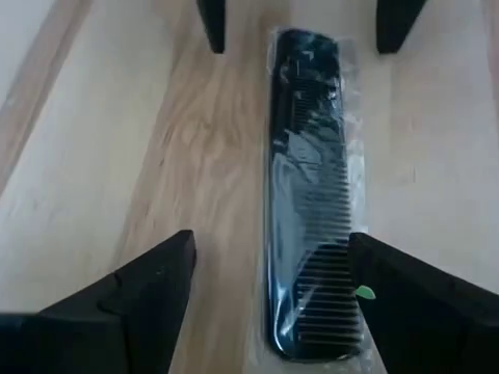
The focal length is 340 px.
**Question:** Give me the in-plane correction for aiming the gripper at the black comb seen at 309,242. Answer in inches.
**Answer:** right by 0.4; up by 0.1

